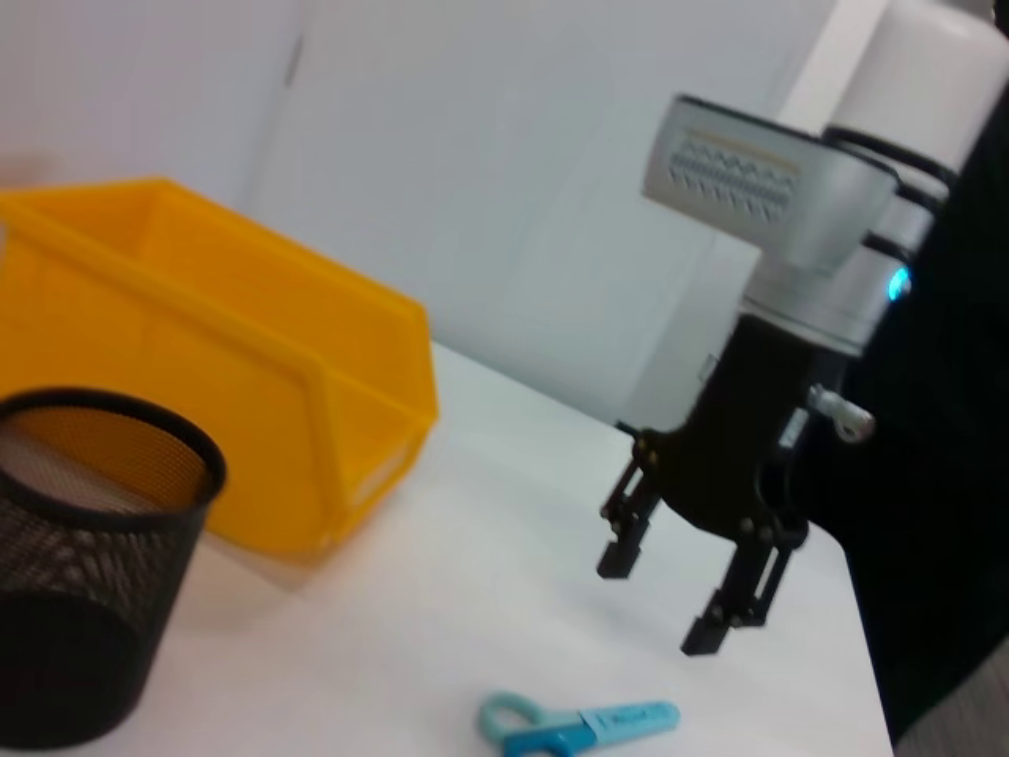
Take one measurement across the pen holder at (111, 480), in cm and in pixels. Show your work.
Physical size ~ 12.2 cm
Edge pixels: (112, 395), (112, 726)
Size in pixels = 726 - 395 = 331 px
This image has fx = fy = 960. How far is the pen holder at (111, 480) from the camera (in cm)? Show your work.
Distance from the camera = focal length * physical size / size in pixels = 960 * 12.2 / 331 = 35.4 cm
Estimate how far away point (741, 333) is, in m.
0.424
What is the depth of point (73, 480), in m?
0.375
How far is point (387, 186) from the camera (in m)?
0.861
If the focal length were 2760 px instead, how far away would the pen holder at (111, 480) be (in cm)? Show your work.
Distance from the camera = focal length * physical size / size in pixels = 2760 * 12.2 / 331 = 101.7 cm
